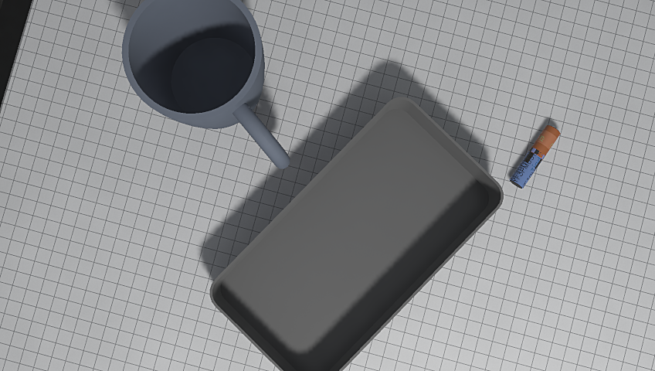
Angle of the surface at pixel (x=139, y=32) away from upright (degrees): 2 deg
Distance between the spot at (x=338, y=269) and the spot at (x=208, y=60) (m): 0.162 m
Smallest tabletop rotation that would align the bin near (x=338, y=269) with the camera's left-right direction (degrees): 46 deg
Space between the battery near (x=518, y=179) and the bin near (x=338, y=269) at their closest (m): 0.014 m
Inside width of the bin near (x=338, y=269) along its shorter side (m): 0.090 m
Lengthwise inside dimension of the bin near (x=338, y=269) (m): 0.171 m
